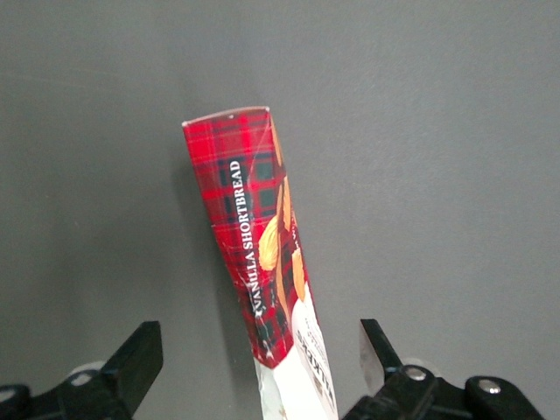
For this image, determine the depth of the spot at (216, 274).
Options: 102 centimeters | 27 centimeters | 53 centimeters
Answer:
27 centimeters
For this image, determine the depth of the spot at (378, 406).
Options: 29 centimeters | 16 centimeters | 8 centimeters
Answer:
8 centimeters
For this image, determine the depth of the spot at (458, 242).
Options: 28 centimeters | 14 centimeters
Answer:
28 centimeters
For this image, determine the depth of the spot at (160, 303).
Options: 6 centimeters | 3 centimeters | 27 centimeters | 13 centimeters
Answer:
27 centimeters
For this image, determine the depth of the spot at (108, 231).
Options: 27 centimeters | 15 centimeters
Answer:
27 centimeters
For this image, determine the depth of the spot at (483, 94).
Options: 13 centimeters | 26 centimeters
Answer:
26 centimeters
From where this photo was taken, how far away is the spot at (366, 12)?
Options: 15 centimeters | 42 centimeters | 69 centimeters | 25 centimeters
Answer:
25 centimeters
